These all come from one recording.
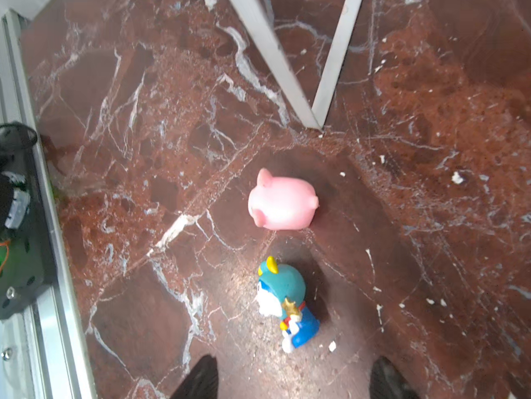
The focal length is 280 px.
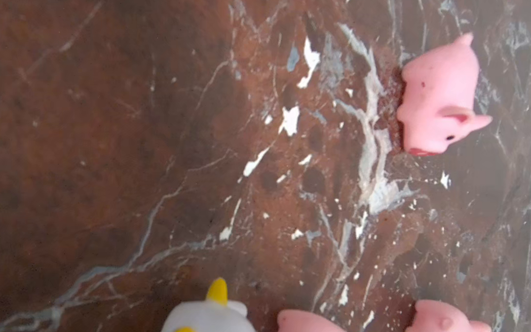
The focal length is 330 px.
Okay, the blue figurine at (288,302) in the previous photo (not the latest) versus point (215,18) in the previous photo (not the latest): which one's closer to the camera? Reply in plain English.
The blue figurine at (288,302) in the previous photo (not the latest).
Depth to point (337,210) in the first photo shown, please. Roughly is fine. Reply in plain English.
It's 176 mm away.
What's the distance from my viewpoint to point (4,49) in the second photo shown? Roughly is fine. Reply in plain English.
63 mm.
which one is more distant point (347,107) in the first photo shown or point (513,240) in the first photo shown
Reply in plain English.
Point (347,107) in the first photo shown, it's more distant.
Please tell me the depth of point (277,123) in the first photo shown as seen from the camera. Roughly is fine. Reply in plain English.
I'd estimate 211 mm.
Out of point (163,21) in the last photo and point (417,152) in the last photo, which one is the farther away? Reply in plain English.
Point (417,152) in the last photo, it's more distant.
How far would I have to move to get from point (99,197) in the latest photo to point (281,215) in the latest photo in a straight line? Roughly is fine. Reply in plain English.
About 69 mm.
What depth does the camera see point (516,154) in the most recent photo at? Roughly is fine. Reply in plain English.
Point (516,154) in the most recent photo sits about 327 mm away.
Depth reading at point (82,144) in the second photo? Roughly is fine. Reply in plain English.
Roughly 75 mm from the viewpoint.
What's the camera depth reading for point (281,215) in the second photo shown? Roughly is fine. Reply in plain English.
Close to 126 mm.
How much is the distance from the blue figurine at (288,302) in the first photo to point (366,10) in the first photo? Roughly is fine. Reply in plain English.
About 196 mm apart.
